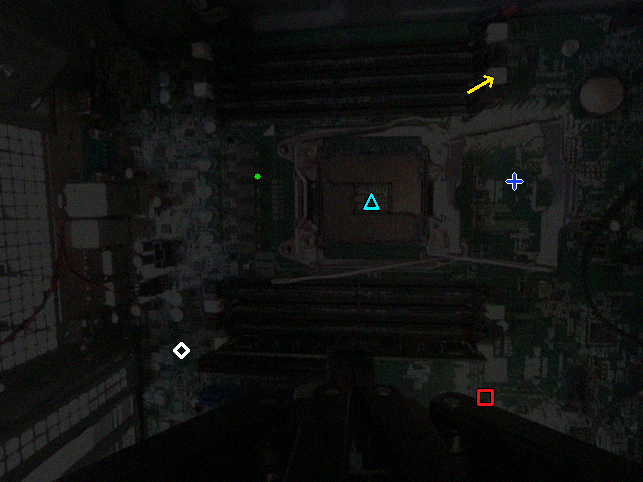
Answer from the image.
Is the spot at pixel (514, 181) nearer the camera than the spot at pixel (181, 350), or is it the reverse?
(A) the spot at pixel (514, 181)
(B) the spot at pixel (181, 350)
A
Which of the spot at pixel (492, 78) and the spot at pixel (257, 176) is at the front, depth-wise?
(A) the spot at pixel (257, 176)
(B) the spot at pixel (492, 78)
B
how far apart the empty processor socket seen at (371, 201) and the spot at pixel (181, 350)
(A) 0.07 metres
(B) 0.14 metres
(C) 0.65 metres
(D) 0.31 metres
B
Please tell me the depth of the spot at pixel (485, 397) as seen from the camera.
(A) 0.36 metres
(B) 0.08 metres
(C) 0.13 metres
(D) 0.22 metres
D
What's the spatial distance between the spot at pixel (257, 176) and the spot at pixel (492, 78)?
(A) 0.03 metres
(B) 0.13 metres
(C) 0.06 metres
B
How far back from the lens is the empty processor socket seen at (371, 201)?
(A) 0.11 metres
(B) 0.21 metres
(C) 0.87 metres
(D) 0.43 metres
B
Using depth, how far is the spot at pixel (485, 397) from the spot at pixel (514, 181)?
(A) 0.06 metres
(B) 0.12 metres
B
